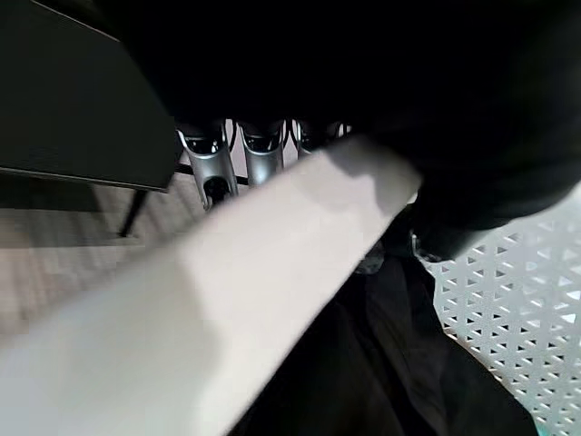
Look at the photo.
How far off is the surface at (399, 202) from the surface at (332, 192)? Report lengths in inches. About 0.8 in.
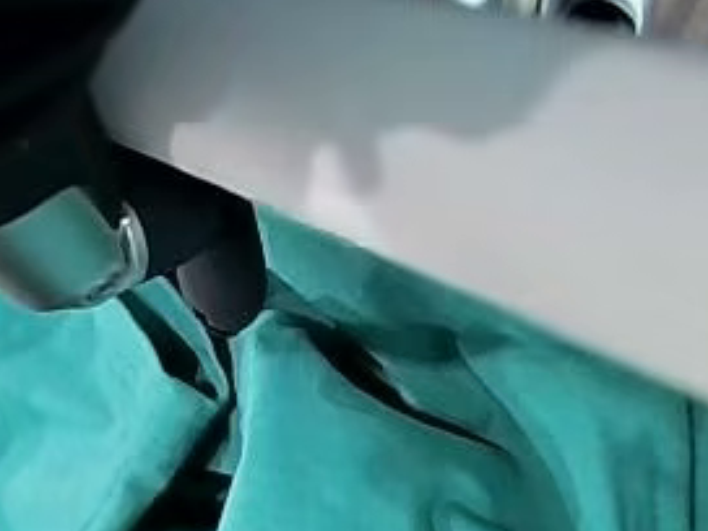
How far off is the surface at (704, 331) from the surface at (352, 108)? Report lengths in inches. About 1.6 in.
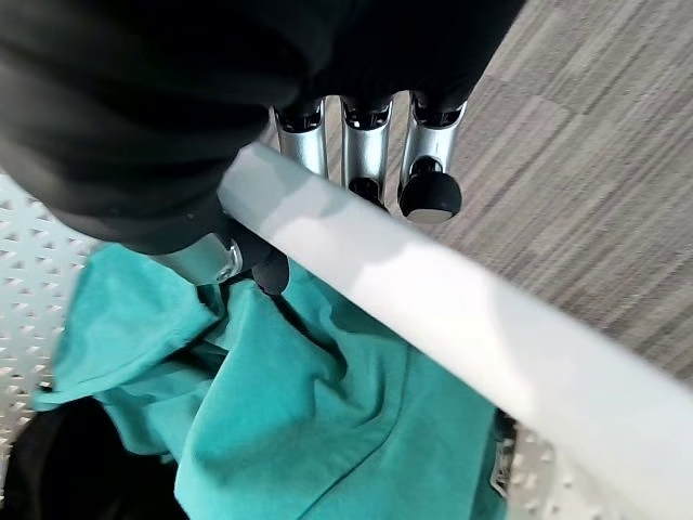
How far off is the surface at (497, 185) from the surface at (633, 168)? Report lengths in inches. About 8.0 in.
